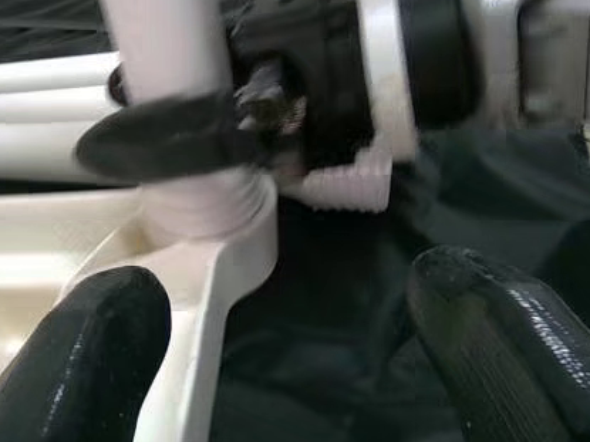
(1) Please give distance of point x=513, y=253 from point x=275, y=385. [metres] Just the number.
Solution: 0.124
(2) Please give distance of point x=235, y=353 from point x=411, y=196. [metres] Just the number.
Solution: 0.122
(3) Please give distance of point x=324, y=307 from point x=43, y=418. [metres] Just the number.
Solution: 0.178
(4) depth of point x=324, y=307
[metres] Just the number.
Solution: 0.233
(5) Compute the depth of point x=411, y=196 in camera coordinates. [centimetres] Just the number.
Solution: 28.7
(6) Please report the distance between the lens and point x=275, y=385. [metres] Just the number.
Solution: 0.206
